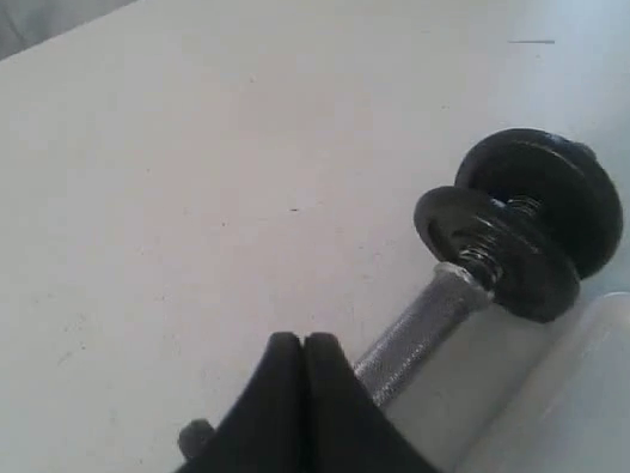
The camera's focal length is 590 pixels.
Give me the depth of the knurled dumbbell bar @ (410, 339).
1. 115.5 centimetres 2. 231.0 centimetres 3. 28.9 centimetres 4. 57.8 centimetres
3
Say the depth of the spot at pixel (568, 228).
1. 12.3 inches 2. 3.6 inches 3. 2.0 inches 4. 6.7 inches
1
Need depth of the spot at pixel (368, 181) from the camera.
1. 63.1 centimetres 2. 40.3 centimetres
2
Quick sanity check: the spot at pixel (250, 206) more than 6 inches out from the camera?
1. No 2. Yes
2
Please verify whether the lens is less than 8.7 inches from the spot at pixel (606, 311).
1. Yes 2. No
2
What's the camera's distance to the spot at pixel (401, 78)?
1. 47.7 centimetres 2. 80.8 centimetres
1
